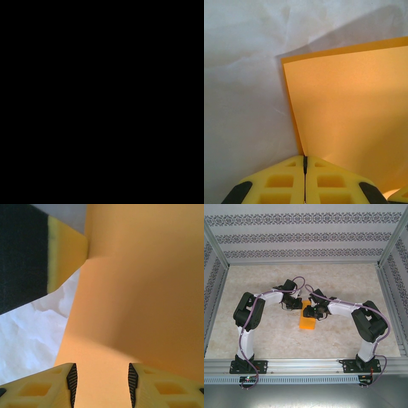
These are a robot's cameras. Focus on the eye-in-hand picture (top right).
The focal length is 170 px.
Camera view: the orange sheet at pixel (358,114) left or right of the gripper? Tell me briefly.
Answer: That's right.
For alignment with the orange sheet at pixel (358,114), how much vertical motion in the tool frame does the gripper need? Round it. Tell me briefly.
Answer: It's 0.02 m up.
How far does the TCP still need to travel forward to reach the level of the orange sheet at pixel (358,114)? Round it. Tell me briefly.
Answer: Still 0.02 m.
